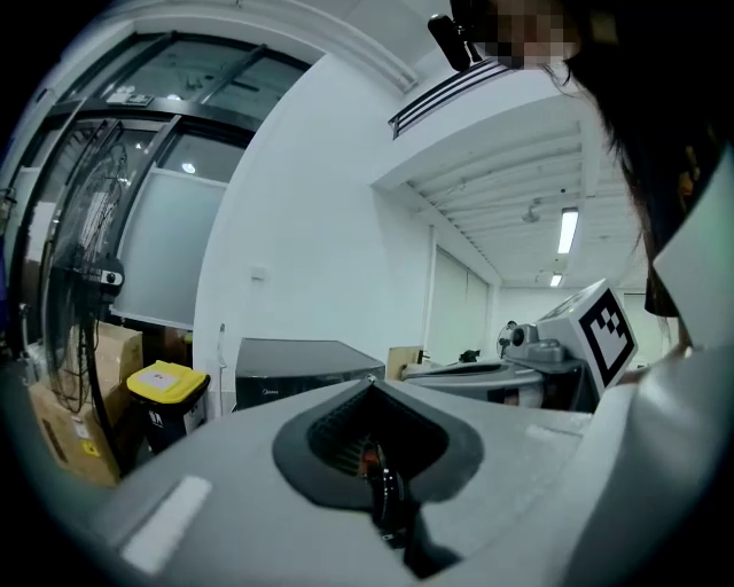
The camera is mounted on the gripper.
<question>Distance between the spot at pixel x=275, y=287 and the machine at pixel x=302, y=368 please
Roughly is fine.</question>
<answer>0.8m</answer>
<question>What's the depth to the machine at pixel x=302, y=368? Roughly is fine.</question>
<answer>0.6m</answer>
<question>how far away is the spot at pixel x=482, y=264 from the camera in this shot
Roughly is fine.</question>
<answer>3.5m</answer>
